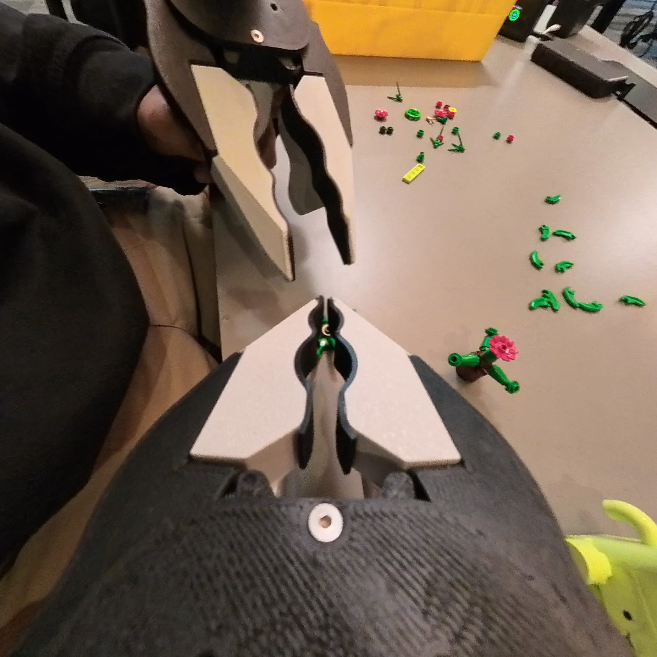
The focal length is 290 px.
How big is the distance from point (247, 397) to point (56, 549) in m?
0.157

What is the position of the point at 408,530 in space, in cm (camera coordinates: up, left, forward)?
(-3.4, -1.4, 4.9)

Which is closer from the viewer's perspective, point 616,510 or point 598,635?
point 598,635

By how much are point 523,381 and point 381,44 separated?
470 millimetres

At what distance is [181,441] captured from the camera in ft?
0.222

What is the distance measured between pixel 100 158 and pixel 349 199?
0.197 meters

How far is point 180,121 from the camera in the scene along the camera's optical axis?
12.6cm

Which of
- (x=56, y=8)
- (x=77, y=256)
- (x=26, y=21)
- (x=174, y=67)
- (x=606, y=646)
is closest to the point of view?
(x=606, y=646)

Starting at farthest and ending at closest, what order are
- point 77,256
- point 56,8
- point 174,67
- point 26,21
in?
point 56,8
point 26,21
point 77,256
point 174,67

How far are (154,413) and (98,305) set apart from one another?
0.212ft

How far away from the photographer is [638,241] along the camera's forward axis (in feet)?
0.879

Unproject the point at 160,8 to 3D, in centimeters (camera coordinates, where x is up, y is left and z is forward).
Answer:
(13.7, 7.2, 12.0)

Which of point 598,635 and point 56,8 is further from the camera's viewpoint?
point 56,8

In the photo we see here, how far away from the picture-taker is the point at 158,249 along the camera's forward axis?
0.781ft

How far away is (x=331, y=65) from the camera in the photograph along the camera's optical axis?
0.519 feet

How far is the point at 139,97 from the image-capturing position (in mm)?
186

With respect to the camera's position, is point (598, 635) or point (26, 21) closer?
point (598, 635)

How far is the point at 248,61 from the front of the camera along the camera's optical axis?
14.1cm

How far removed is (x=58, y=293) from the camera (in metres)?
0.134

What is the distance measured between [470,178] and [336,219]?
0.692 feet

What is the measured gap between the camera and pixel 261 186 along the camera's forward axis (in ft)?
0.438

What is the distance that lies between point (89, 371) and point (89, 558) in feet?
0.375

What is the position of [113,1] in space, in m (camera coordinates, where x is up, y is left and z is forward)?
(0.766, 0.503, 0.656)
